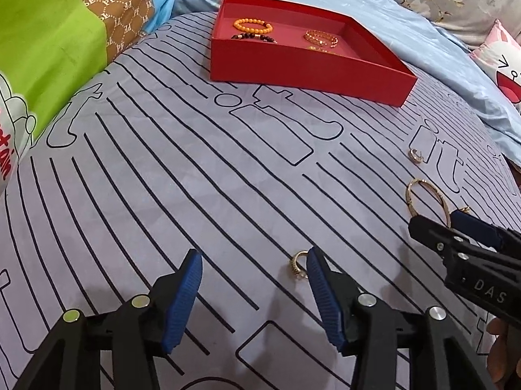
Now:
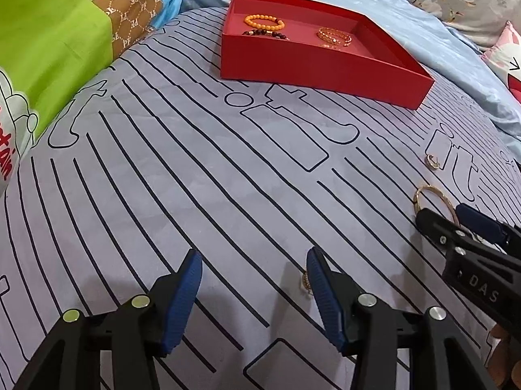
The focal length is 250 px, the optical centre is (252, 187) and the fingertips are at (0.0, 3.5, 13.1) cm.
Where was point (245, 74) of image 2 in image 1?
[234, 76]
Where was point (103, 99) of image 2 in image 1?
[99, 101]
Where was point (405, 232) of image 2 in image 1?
[391, 223]
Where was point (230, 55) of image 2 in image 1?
[220, 58]
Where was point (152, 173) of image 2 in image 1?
[147, 170]
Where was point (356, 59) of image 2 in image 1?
[342, 60]
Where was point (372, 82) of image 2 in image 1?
[357, 82]
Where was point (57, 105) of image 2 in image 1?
[54, 108]
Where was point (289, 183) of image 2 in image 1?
[277, 177]
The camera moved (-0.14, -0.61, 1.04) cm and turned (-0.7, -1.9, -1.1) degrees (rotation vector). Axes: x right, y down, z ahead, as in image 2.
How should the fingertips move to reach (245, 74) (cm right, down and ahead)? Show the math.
In image 1: (234, 76)
Lens distortion: small
With the camera's turn undone = (234, 76) rotated by (0.7, 1.9, 1.1) degrees = (244, 72)
Disparity in y = 72 - 74 = -2 px, too small to triangulate
Estimated depth ~ 22.6 cm
Right of the camera ~ -0.6 cm
Down from the camera ~ -11.0 cm
From the fingertips = (right, down, depth) - fingertips = (-0.6, -11.0, 22.6) - (0.0, 3.5, 13.1) = (-0.6, -14.5, 9.5) cm
If I closed now, would that point be between the fingertips? no
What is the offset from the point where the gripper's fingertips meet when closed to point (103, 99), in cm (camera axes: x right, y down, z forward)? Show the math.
In image 1: (99, 101)
Lens distortion: too large to triangulate
Estimated depth ~ 19.4 cm
Right of the camera ~ -13.9 cm
Down from the camera ~ -8.3 cm
From the fingertips = (right, down, depth) - fingertips = (-13.9, -8.3, 19.4) - (0.0, 3.5, 13.1) = (-13.9, -11.8, 6.3) cm
If I closed now, would that point be between the fingertips? no
